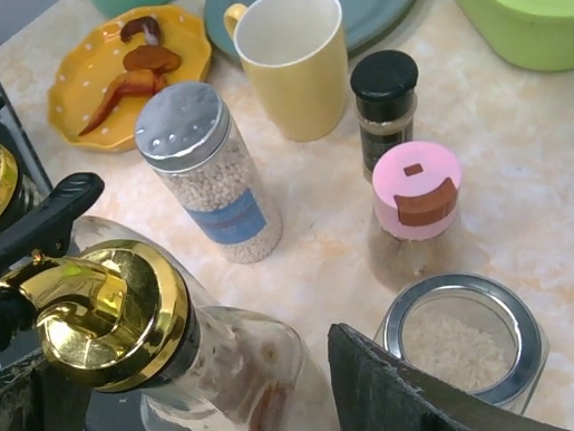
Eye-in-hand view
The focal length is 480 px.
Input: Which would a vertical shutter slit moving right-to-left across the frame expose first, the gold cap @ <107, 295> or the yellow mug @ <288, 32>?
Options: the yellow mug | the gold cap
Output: the yellow mug
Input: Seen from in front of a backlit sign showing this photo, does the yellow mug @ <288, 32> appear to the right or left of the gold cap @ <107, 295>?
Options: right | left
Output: right
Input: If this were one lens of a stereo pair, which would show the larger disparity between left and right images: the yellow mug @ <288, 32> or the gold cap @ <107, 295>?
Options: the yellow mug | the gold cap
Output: the gold cap
